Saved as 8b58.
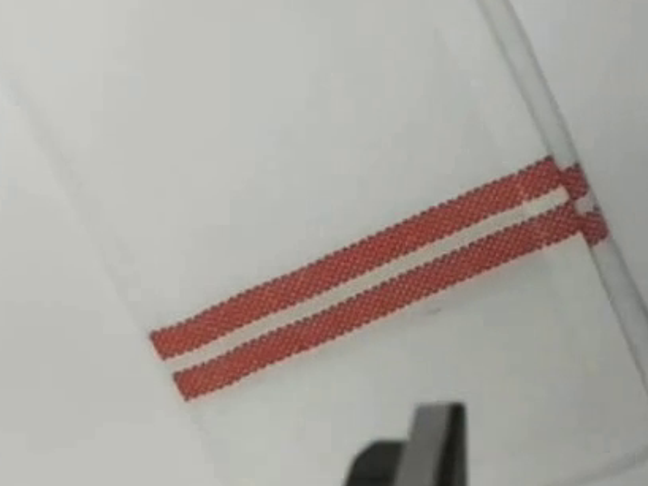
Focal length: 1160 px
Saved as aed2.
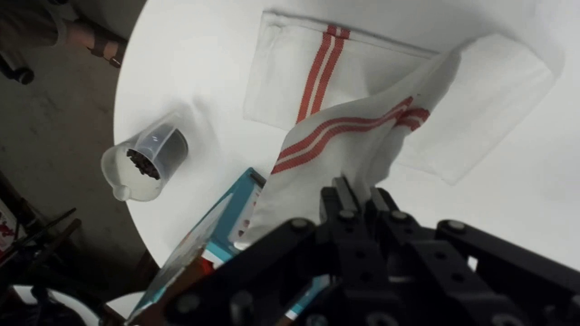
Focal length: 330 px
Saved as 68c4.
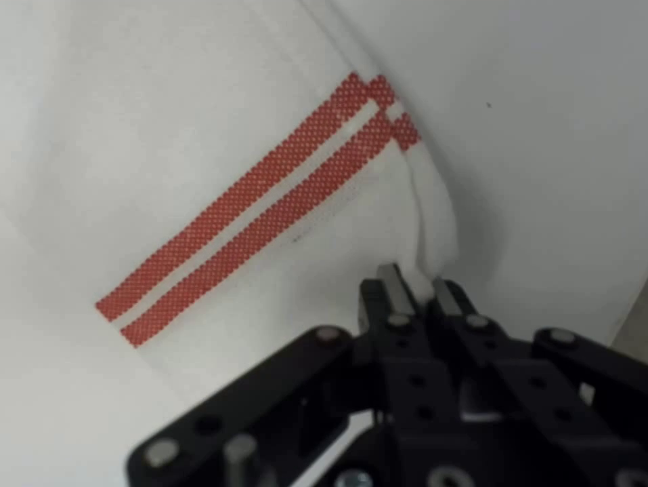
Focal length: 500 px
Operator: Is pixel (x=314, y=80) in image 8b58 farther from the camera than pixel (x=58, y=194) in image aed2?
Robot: no
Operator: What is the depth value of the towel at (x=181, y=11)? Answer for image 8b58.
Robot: 0.345 meters
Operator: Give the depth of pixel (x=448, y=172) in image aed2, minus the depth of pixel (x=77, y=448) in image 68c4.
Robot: 0.191 meters
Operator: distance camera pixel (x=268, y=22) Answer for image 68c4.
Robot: 0.156 meters
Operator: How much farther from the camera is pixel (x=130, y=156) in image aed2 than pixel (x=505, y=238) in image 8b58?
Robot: 0.076 meters
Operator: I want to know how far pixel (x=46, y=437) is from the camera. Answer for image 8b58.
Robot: 0.389 meters
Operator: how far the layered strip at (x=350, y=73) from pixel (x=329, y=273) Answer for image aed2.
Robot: 0.295 meters
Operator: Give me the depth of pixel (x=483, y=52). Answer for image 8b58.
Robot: 0.330 meters
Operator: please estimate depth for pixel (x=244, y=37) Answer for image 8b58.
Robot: 0.343 meters
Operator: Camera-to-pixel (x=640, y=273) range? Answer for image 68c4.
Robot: 0.182 meters
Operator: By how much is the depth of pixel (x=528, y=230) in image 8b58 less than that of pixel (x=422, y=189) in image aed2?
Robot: 0.096 meters
